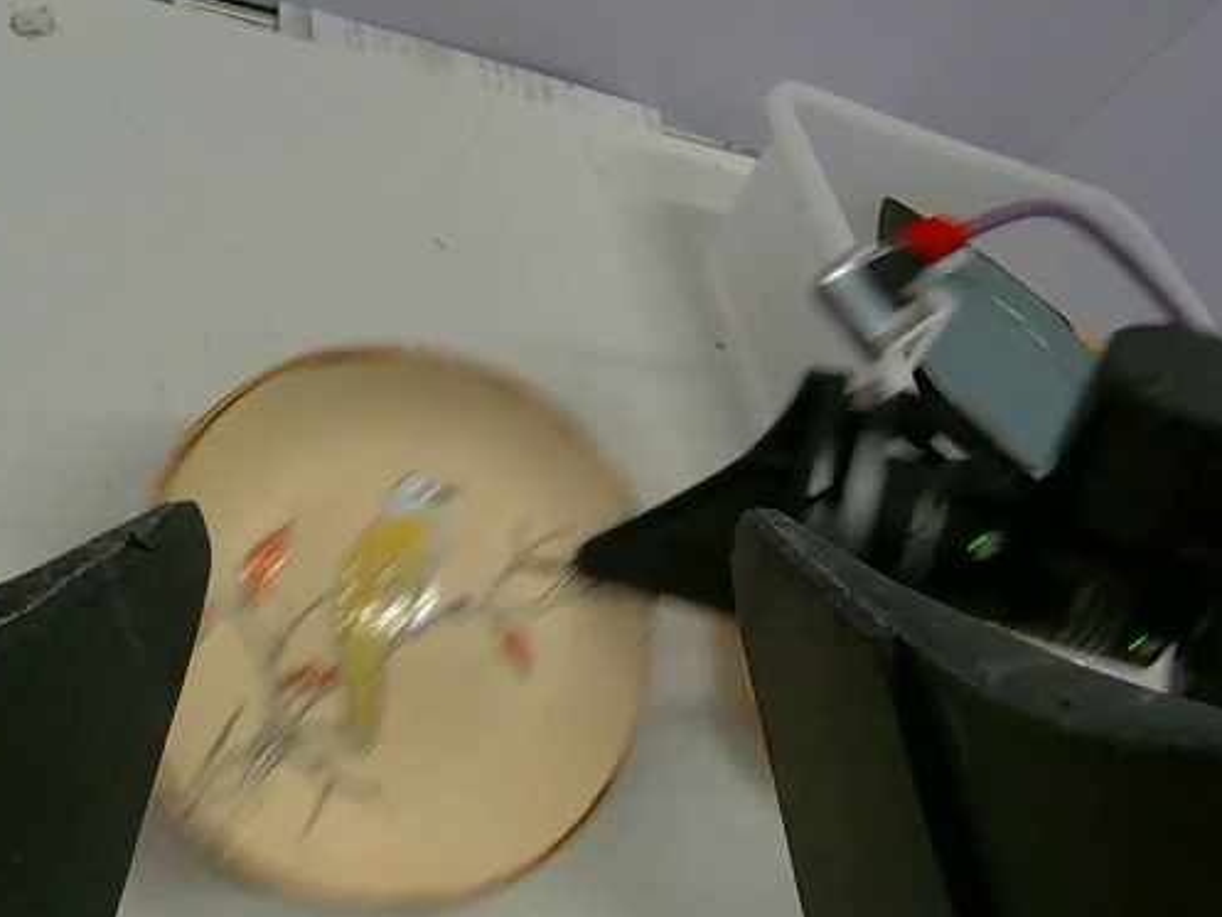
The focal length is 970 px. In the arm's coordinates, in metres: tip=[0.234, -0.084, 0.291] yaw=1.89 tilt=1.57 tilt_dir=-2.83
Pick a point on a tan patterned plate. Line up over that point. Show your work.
Tan patterned plate: pixel (411, 706)
Going straight down, the gripper lands at: (200, 850)
Offset right in the picture ≈ 0.062 m
Offset up in the picture ≈ 0.055 m
Picture right, in the arm's axes = (cos(yaw), sin(yaw)) = (cos(1.89), sin(1.89)) = (-0.314, 0.949)
Picture up, in the arm's axes = (-sin(yaw), cos(yaw)) = (-0.949, -0.314)
Move = offset right × picture right + offset up × picture up = 0.062 × (-0.314, 0.949) + 0.055 × (-0.949, -0.314) = (-0.072, 0.042) m
New position = tip + move = (0.234, -0.084) + (-0.072, 0.042) = (0.162, -0.042) m
Distance to move = √((-0.072)² + 0.042²) = 0.083 m
Lined up before moving (within 0.02 m)? 0.083 ≥ 0.02, so no
